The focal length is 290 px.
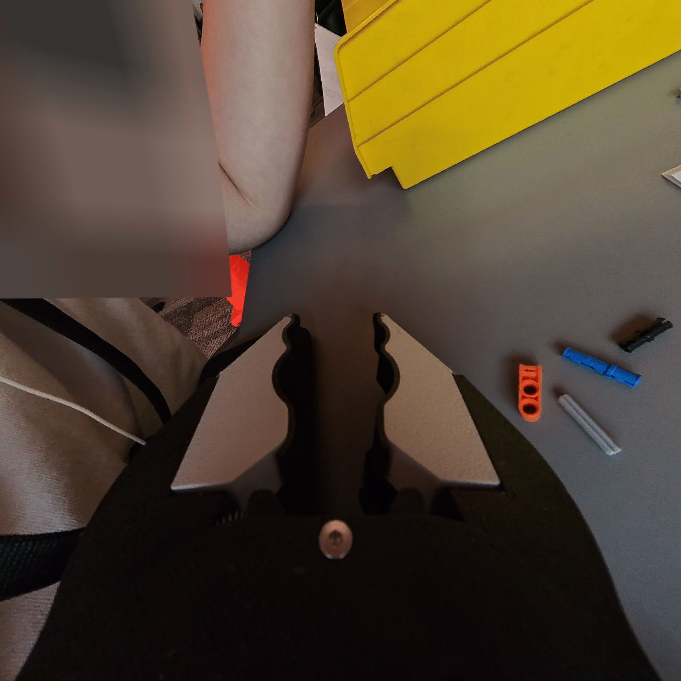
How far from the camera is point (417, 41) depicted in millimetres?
148

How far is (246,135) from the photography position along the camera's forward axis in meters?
0.223

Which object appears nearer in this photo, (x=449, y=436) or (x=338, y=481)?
(x=449, y=436)

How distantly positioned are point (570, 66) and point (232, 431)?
0.253 m

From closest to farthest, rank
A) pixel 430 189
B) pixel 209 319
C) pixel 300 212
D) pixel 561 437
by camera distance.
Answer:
pixel 561 437 < pixel 430 189 < pixel 300 212 < pixel 209 319

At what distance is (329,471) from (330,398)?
1.61 inches

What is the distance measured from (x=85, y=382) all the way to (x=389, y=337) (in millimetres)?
177

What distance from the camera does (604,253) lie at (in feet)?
0.435

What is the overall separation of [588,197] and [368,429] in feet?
0.549

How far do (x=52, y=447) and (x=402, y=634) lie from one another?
174mm

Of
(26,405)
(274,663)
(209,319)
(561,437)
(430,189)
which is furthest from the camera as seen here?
(209,319)

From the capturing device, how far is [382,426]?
0.076m

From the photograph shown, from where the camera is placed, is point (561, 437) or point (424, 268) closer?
point (561, 437)

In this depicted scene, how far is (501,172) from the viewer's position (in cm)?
18.6

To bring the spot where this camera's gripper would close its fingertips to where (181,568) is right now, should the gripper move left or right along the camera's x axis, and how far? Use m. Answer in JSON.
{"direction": "left", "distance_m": 0.024}

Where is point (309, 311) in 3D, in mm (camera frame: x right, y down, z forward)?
(-24, -22, 222)

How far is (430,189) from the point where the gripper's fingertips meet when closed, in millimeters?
135

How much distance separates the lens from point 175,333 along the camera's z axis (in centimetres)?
23.8

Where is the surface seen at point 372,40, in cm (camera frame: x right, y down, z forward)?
(1.6, -15.3, 14.6)

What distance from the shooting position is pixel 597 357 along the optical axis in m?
0.116

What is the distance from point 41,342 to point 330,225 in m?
0.215

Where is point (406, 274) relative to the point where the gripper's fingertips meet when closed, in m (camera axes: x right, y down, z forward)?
(0.045, -0.030, 0.036)

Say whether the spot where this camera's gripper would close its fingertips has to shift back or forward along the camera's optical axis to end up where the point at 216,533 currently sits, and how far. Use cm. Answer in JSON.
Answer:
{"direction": "back", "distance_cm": 10.2}

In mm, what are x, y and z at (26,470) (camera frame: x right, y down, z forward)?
(-138, 57, 126)

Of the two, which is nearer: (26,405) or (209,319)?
(26,405)

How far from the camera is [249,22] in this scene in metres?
0.182

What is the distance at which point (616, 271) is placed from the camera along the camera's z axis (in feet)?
0.416
